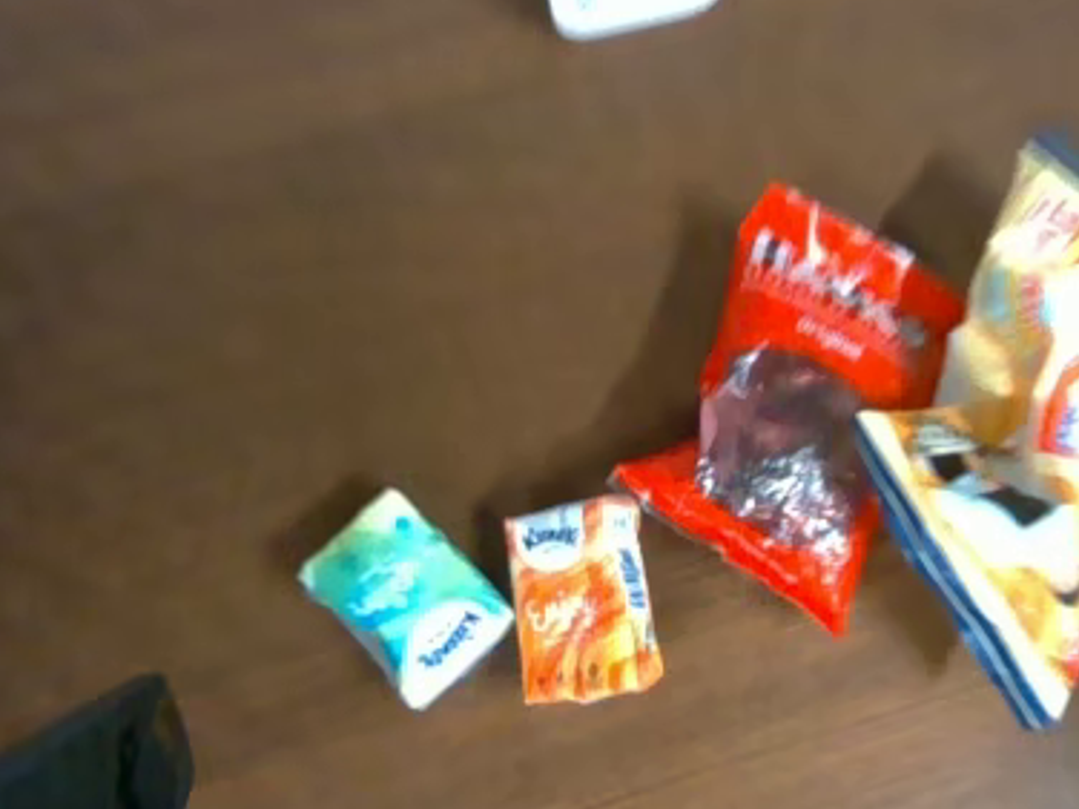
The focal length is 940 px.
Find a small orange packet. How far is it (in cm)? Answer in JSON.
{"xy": [586, 601], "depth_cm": 36.3}
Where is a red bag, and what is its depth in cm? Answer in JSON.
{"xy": [793, 405], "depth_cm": 38.0}
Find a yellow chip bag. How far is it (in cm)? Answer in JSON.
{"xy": [1066, 460], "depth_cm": 33.9}
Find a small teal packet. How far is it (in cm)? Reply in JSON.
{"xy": [406, 595], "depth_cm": 36.3}
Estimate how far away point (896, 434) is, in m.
0.349
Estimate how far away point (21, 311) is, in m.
0.423
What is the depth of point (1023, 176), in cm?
41.0
